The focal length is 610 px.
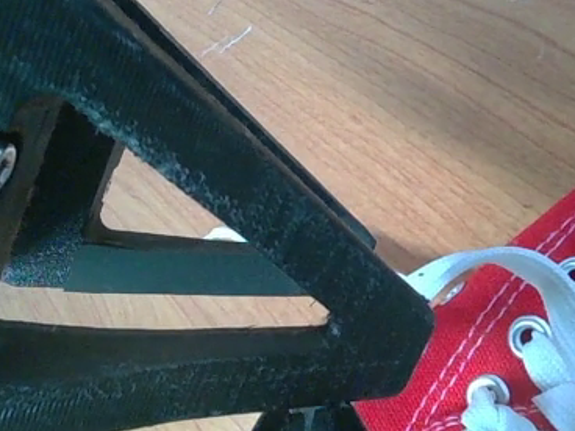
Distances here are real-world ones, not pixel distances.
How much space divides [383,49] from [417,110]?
0.03 meters

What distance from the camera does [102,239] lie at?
0.443 feet

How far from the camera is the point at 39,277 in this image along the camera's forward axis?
13.3cm

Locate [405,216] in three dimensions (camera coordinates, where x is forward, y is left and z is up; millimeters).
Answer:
(208, -40, 0)

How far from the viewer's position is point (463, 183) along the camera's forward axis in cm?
19.7

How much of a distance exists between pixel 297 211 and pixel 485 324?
73 millimetres

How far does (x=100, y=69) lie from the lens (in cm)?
6.6

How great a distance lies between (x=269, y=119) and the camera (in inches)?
10.27

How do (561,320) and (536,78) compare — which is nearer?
(561,320)

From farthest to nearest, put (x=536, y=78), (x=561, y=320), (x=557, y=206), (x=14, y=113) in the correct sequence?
(x=536, y=78) → (x=557, y=206) → (x=561, y=320) → (x=14, y=113)

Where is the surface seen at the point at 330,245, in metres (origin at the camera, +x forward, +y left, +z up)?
(0.083, -0.006, -0.004)

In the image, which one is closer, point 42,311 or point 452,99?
point 452,99

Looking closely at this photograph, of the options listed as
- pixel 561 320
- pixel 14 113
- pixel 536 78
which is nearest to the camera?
pixel 14 113

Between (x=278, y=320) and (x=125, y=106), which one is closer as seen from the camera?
(x=125, y=106)

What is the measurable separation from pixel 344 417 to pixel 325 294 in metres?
0.02

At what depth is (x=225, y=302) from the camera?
0.828 ft

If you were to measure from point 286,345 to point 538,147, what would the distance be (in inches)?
5.10

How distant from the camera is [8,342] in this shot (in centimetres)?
8.1

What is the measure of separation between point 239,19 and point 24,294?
7.88 inches

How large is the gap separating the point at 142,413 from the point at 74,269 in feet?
0.20

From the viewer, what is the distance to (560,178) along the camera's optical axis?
17.8cm

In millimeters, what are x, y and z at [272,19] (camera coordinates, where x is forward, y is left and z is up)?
(274, 7, 88)

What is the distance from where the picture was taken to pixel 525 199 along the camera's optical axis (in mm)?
183
